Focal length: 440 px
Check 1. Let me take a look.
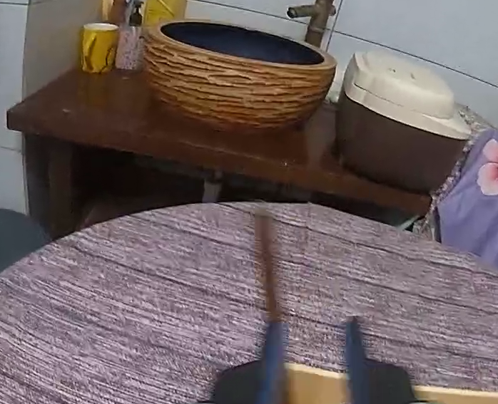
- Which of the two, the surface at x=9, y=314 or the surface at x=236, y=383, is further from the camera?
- The surface at x=9, y=314
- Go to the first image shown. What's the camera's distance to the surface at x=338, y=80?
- About 1069 mm
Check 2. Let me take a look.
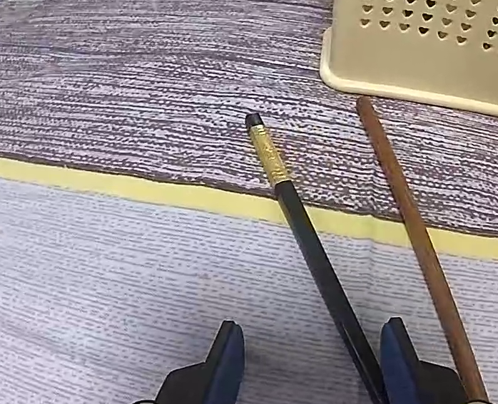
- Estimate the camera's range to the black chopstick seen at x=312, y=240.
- About 149 mm
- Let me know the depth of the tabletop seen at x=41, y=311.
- About 136 mm
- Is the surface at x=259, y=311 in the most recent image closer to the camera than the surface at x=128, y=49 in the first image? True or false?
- True
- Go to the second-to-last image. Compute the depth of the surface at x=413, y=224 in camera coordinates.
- About 769 mm
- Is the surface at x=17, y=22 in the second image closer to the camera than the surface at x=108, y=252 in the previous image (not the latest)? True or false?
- True
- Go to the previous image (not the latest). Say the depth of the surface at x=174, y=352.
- About 354 mm
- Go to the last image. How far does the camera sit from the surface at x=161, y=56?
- About 224 mm
